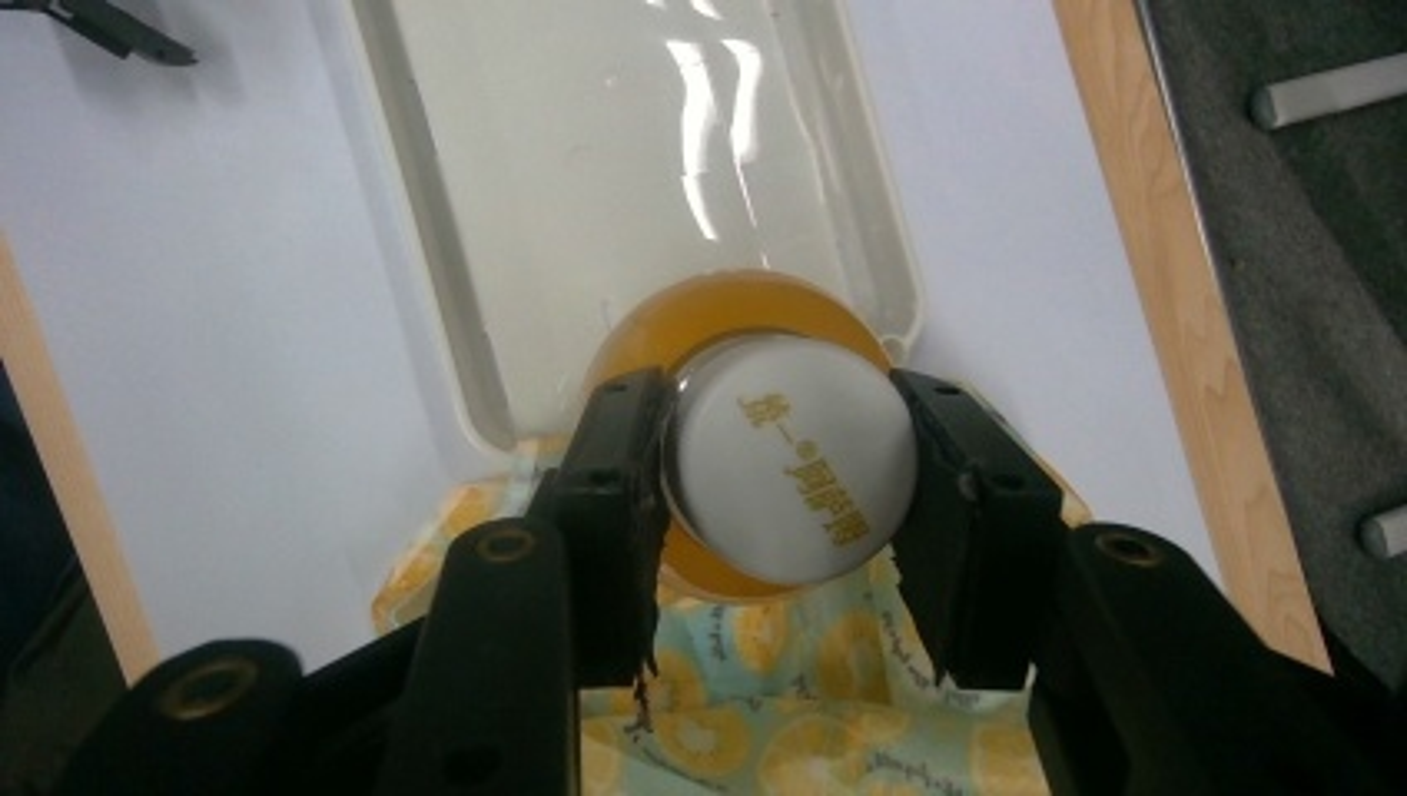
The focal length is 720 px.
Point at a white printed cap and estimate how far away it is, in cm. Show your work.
Pixel: (791, 459)
Edge pixels: (780, 585), (805, 341)
Span in pixels = √((805 - 780)² + (585 - 341)²) = 245 px
Physical span ≈ 3.2 cm
Distance from the camera = focal length · physical span / span in pixels = 720 · 3.2 / 245 = 9.4 cm
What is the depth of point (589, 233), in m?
0.325
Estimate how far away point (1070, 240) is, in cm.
38.0
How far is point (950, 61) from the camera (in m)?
0.366
